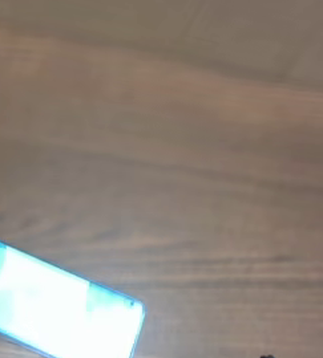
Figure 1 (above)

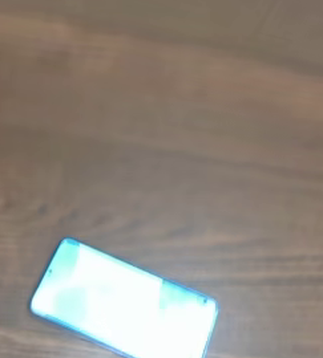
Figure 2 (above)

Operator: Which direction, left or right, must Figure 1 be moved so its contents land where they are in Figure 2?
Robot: right
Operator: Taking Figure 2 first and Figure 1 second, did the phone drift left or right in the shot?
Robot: left
